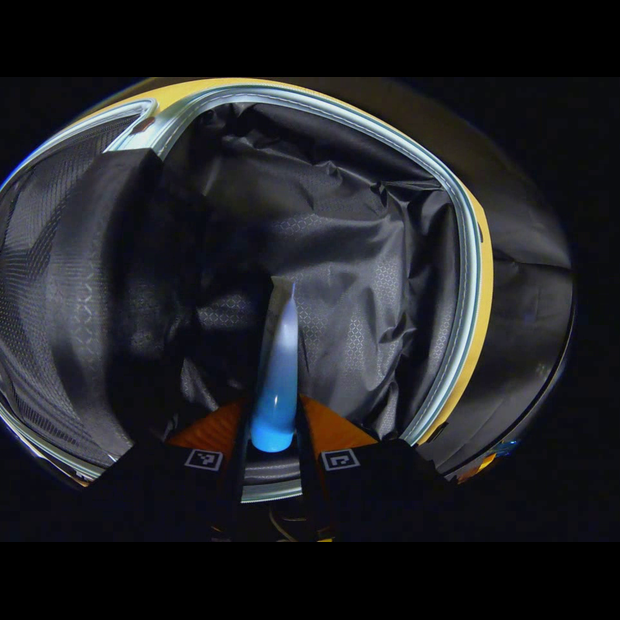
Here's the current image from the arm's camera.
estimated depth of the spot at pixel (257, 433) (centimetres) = 11.2
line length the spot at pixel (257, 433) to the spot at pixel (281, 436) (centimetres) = 1.6
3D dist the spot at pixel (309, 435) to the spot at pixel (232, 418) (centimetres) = 5.1
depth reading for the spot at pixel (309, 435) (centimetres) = 9.3
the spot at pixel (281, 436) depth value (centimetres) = 11.3
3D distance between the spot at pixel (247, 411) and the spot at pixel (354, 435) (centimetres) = 7.3
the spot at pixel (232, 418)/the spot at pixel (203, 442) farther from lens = spot at pixel (232, 418)
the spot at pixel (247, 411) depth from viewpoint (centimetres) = 11.8
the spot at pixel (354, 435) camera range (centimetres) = 9.2
